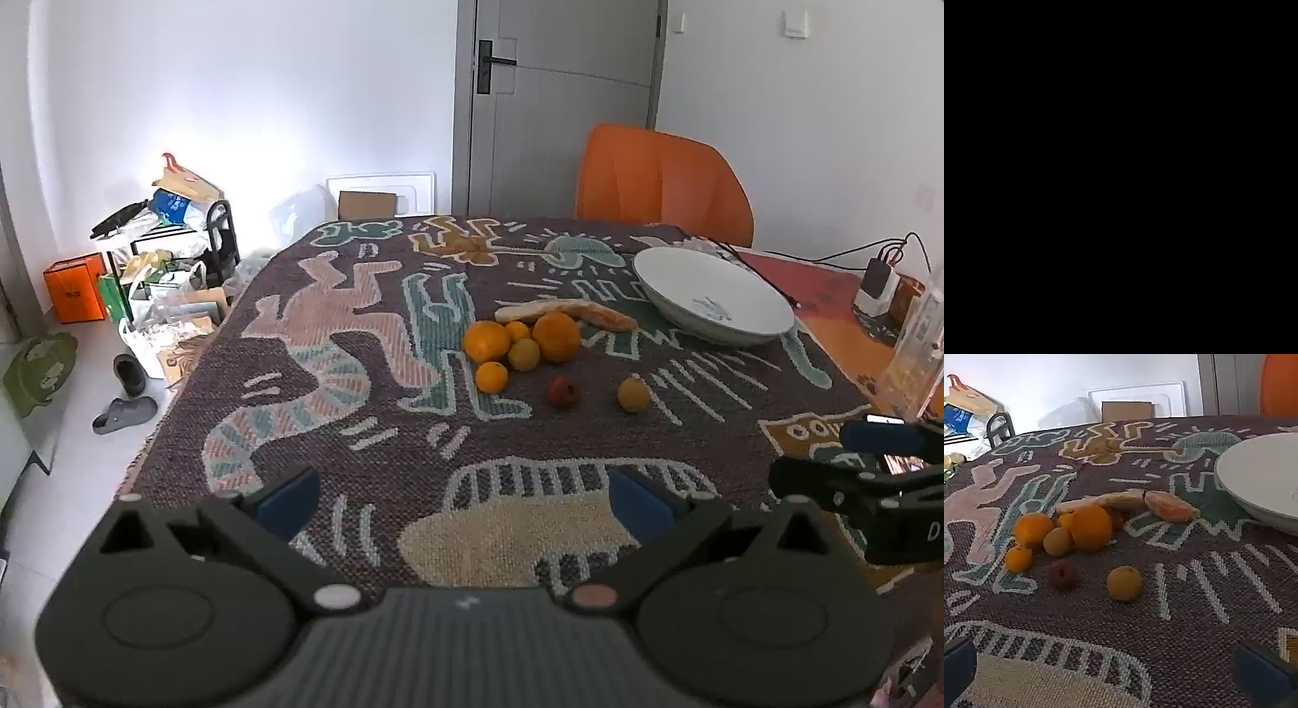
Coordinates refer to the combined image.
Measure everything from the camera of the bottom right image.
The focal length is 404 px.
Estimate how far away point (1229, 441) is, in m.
0.522
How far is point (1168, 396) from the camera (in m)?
1.772
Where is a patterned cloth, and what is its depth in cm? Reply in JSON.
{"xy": [1251, 599], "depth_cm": 28.4}
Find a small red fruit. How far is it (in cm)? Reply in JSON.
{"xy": [1062, 577], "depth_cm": 33.3}
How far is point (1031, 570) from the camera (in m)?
0.369
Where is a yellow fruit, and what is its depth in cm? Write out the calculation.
Location: (1125, 583)
Edge pixels: (1105, 584), (1143, 584)
Apparent size = 1143 − 1105 = 38 px
True size ≈ 2.8 cm
Depth = focal length × true size ÷ apparent size = 404 × 2.8 ÷ 38 = 29.8 cm
